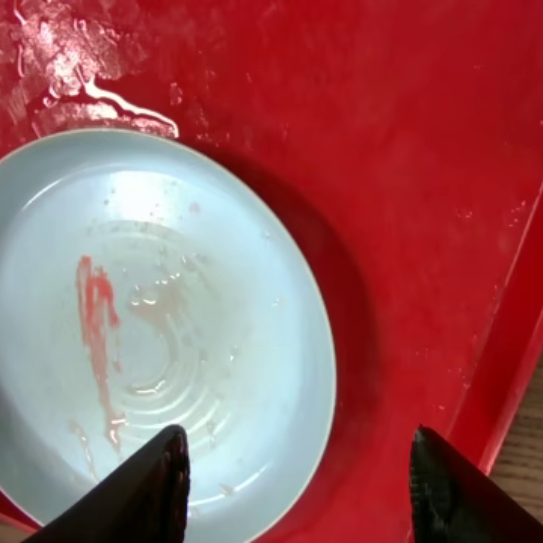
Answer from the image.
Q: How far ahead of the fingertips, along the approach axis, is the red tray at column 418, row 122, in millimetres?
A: 113 mm.
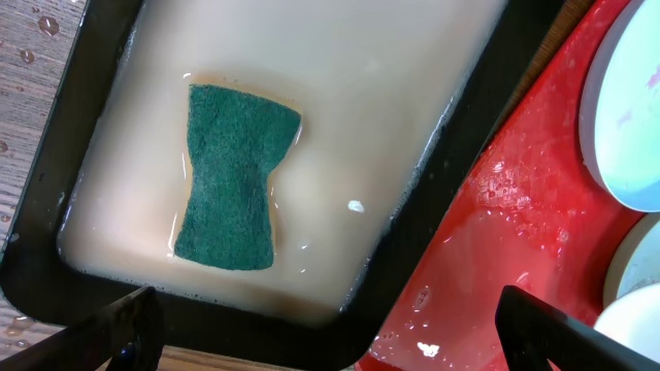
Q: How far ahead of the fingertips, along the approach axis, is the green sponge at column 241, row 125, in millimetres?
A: 104 mm.
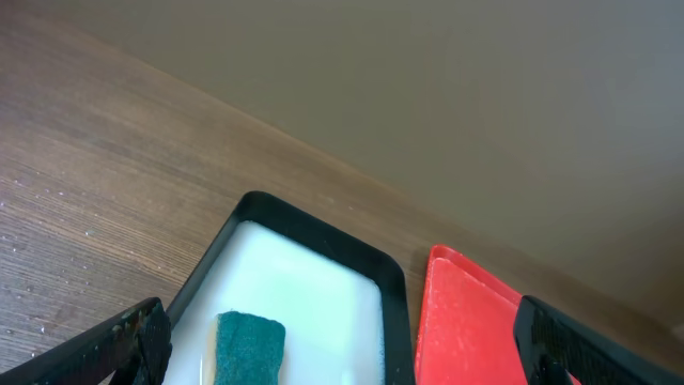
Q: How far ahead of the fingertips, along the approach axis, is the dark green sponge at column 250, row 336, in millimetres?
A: 98 mm.
